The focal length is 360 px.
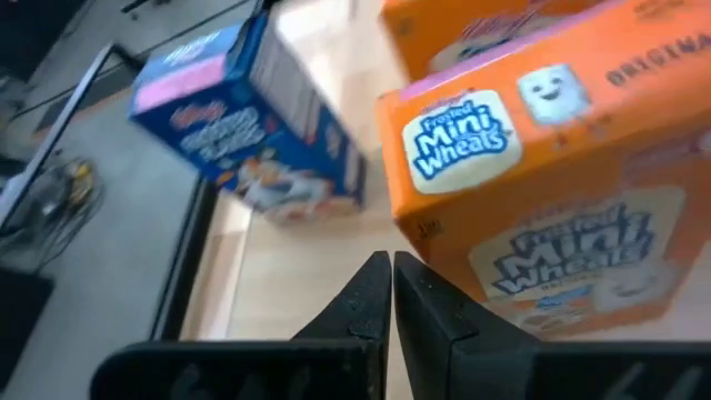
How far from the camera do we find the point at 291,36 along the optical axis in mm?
475

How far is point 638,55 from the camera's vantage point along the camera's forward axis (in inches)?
2.78

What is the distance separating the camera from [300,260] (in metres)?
0.239

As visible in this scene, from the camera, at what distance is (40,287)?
1.979 m

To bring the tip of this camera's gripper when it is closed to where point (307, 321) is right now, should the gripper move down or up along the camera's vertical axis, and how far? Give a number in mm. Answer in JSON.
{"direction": "down", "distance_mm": 52}

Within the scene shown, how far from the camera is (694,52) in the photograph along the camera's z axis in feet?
0.217

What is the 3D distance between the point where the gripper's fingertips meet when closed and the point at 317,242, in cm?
13.6

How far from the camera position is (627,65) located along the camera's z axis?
0.232 feet

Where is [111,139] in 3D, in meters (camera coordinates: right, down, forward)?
(-1.824, -0.472, 2.632)

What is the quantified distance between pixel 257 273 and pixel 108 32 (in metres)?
4.884

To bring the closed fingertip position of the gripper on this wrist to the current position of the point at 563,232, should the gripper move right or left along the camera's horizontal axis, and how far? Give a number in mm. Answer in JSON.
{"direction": "right", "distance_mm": 40}

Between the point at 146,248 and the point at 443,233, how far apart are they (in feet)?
6.869

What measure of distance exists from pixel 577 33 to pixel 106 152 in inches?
123.24

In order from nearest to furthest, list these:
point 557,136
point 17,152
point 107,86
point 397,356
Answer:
point 557,136 < point 397,356 < point 17,152 < point 107,86

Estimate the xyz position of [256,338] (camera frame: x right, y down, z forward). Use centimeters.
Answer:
(-6.5, 8.5, 22.6)

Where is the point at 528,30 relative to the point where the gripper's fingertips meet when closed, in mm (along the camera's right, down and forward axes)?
(46, -76, 8)

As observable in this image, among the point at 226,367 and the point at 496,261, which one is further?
the point at 496,261

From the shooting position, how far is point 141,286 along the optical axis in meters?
1.721

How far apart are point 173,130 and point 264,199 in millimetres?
68

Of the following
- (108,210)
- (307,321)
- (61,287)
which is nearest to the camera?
(307,321)

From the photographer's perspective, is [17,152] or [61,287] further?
[17,152]

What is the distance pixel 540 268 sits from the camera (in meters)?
0.101

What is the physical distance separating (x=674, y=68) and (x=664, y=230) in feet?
0.146

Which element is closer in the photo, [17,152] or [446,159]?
[446,159]

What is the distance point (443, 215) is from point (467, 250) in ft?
0.058

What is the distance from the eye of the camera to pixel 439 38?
4.90 inches

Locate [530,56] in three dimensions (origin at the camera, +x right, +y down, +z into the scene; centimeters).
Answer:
(3.9, -3.3, 8.1)
